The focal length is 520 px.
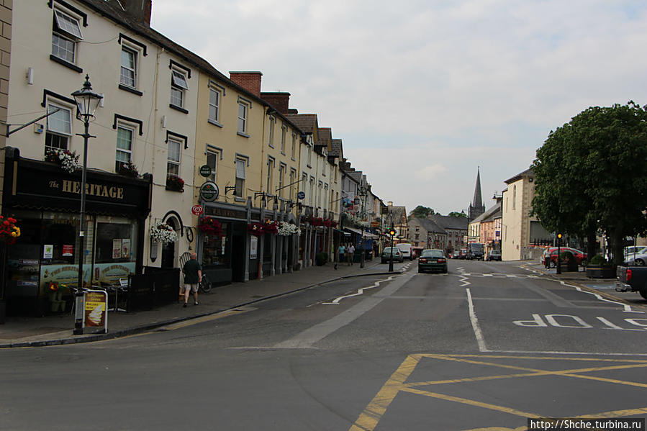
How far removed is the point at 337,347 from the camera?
1045 centimetres

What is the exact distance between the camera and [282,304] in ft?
61.4

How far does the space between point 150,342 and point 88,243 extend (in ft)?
20.6

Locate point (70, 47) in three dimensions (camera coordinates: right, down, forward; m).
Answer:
(-7.60, -5.03, 15.61)

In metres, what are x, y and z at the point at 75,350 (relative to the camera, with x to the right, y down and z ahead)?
(-4.99, 2.71, 10.48)

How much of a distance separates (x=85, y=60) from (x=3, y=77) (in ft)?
10.0

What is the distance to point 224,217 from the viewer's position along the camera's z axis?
79.3ft

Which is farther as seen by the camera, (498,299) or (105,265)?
(498,299)

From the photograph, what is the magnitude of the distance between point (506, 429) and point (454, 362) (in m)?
3.63

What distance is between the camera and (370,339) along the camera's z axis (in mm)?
11398

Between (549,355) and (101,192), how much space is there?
1348 cm

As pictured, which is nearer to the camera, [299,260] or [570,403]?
[570,403]

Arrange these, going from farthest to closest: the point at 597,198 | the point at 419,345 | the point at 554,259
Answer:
the point at 554,259, the point at 597,198, the point at 419,345

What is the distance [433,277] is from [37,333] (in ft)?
80.1

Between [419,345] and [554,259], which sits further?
[554,259]

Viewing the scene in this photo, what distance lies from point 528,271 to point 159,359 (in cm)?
3837

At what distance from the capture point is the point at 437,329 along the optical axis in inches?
507

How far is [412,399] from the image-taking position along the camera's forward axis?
21.8 ft

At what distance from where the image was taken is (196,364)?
8.77 metres

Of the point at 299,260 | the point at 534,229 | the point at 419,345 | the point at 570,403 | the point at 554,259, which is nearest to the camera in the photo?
the point at 570,403

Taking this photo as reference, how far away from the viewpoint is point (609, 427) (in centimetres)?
558

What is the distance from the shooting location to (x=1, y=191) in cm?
1329

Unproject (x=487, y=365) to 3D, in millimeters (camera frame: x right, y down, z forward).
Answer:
(2781, 2537, 8820)
